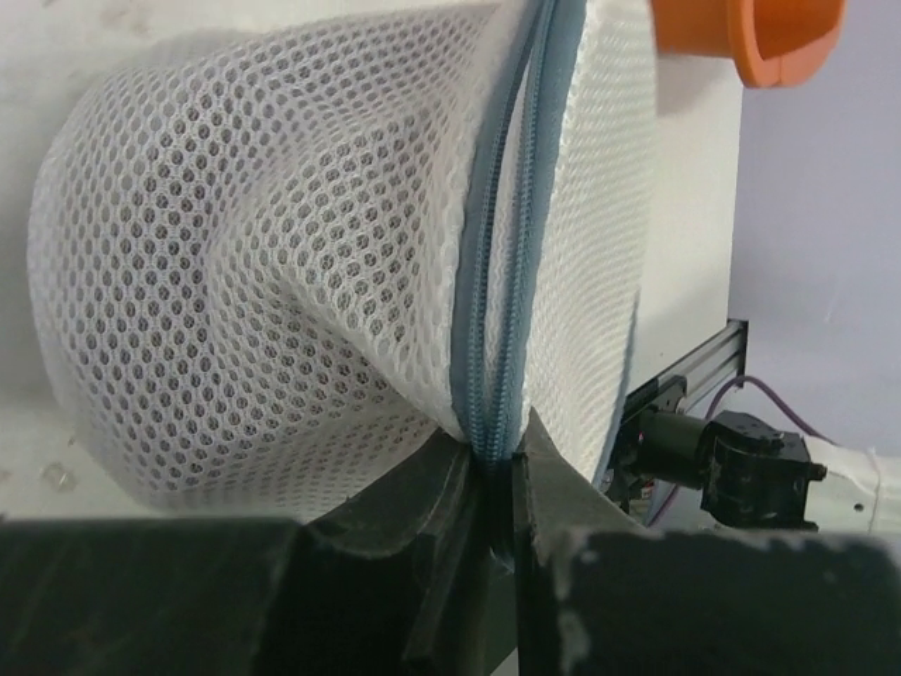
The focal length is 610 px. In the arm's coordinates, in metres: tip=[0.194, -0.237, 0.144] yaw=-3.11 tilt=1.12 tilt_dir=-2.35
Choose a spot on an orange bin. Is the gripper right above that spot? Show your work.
Orange bin: pixel (700, 31)
Spot straight below the gripper: (206, 345)
Offset right in the picture ≈ 0.271 m
Offset up in the picture ≈ 0.156 m
Picture right, in the arm's axes = (cos(yaw), sin(yaw)) = (cos(-3.11), sin(-3.11)) = (-1.000, -0.032)
Picture up, in the arm's axes = (-sin(yaw), cos(yaw)) = (0.032, -1.000)
Move = offset right × picture right + offset up × picture up = 0.271 × (-1.000, -0.032) + 0.156 × (0.032, -1.000) = (-0.266, -0.165) m
Target = tip + move = (0.194, -0.237) + (-0.266, -0.165) = (-0.072, -0.402) m
Distance to move = √((-0.266)² + (-0.165)²) = 0.313 m
Lined up (within 0.02 m)? 0.313 ≥ 0.02, so no
